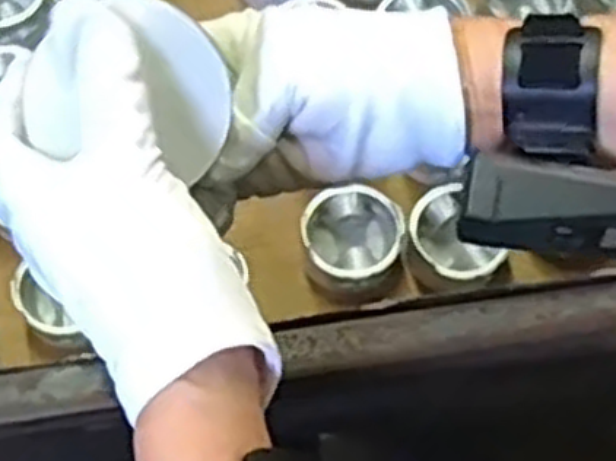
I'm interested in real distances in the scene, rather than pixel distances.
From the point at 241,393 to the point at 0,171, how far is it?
0.421 feet

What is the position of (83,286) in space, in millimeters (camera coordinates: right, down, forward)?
(-79, 20, 354)

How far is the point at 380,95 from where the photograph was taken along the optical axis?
0.41 m

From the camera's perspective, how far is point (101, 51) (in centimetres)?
36.4

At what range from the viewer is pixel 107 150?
359 mm

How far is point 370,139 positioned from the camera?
0.42m

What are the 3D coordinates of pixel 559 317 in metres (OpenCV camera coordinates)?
(0.097, 0.033, 0.405)

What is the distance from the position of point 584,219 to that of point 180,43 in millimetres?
165

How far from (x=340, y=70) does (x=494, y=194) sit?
0.254 feet

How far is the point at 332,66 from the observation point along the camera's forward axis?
0.41 m

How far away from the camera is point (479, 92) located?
1.344ft

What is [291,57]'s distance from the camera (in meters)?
0.41

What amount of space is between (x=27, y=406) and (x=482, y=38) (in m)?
0.23

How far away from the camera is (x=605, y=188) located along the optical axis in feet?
1.29

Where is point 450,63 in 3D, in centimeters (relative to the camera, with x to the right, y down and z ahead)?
(5.6, -6.7, 40.8)

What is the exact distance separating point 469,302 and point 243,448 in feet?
0.40

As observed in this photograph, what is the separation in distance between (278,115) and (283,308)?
438mm

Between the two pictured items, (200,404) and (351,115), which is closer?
(200,404)

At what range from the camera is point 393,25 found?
0.41 metres
